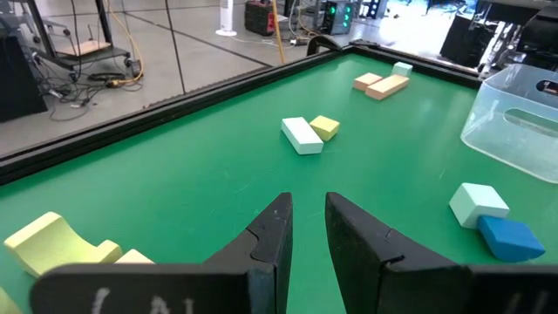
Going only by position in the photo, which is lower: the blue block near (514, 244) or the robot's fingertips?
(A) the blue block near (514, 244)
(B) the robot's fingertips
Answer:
(A)
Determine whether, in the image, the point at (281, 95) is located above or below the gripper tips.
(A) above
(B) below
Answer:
(A)
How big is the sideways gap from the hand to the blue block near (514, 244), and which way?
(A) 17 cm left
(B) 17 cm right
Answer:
(B)
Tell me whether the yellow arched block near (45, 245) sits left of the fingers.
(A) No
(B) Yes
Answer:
(B)
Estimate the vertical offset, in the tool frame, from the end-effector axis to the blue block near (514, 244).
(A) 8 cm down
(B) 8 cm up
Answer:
(A)
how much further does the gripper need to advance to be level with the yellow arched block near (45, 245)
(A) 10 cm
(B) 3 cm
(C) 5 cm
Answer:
(C)
